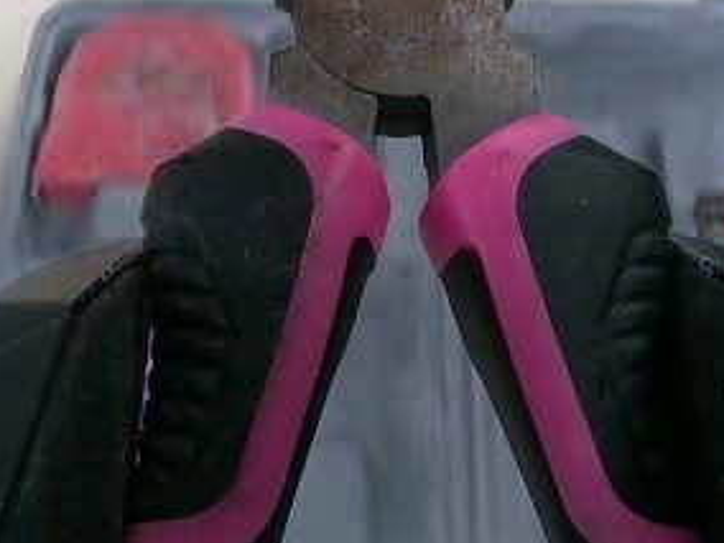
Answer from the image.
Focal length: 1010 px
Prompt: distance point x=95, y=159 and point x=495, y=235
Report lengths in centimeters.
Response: ~19.9 centimetres

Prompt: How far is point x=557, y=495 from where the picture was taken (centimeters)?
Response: ~7.9 centimetres

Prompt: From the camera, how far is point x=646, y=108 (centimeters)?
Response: ~29.6 centimetres

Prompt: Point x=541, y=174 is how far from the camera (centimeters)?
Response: ~9.7 centimetres

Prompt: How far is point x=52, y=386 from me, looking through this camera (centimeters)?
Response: ~6.7 centimetres

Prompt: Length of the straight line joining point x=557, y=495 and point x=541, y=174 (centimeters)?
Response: ~3.2 centimetres

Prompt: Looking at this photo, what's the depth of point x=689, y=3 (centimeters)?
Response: ~29.4 centimetres

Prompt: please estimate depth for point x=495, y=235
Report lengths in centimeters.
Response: ~8.9 centimetres

